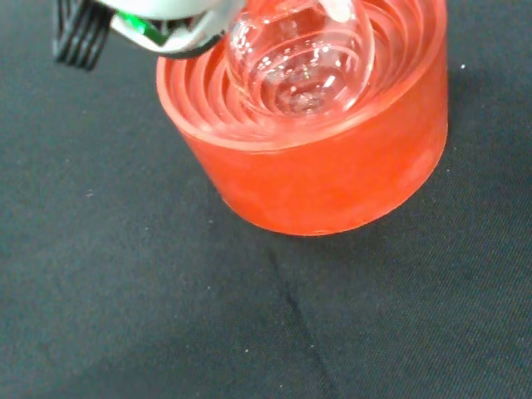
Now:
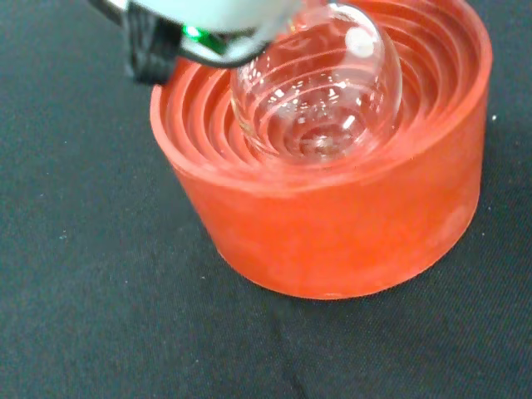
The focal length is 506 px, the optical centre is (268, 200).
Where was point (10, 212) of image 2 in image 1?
[41, 176]
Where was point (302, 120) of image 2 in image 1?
[288, 82]
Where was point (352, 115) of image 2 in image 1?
[332, 75]
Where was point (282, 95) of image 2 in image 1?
[269, 61]
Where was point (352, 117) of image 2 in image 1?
[332, 77]
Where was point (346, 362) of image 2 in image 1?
[331, 281]
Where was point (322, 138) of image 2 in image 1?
[307, 97]
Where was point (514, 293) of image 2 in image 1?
[472, 217]
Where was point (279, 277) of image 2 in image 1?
[273, 215]
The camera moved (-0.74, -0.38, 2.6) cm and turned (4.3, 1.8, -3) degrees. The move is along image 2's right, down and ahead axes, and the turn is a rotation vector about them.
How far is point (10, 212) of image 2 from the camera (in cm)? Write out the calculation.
In image 1: (41, 176)
Lens distortion: small
Without the rotation = (41, 176) rotated by (-4.3, -1.8, 3) degrees = (23, 201)
Shift in x = 23 − 10 = 13 px
Pixels from centre = 23 − 268 = -245 px
Depth = (focal length × move right − pixels from centre × move ahead) ÷ shift = (506 × (-0.74) − (-245) × 2.6) ÷ 13 = (-374.44 − (-637)) ÷ 13 = 262.56 ÷ 13 = 20.2 cm
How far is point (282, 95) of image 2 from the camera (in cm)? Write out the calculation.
In image 1: (269, 61)
Lens distortion: small
Without the rotation = (269, 61) rotated by (-4.3, -1.8, 3) degrees = (259, 101)
Shift in x = 259 − 282 = -23 px
Pixels from centre = 259 − 268 = -9 px
Depth = (focal length × move right − pixels from centre × move ahead) ÷ shift = (506 × (-0.74) − (-9) × 2.6) ÷ (-23) = (-374.44 − (-23.4)) ÷ (-23) = -351.04 ÷ (-23) = 15.3 cm
